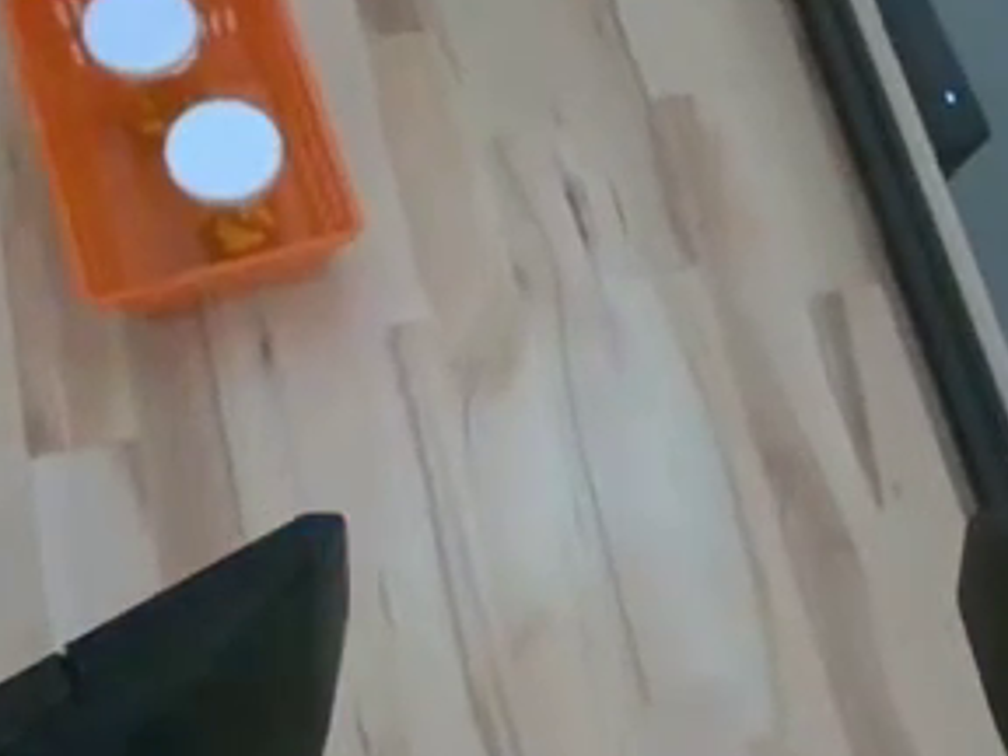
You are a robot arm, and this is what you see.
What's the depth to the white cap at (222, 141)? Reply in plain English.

Close to 44.9 centimetres.

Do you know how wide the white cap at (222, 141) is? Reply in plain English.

It's about 4.5 centimetres across.

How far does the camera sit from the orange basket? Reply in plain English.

50.2 centimetres from the camera.

